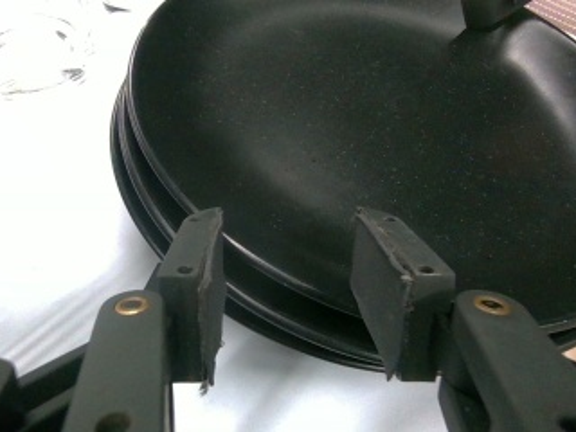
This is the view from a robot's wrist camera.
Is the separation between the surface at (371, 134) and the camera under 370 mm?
yes
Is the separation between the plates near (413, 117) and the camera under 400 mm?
yes
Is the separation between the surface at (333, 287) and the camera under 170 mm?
yes
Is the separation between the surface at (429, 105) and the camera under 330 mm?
yes
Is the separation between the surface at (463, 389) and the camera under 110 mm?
yes
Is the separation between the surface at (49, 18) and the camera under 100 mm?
no
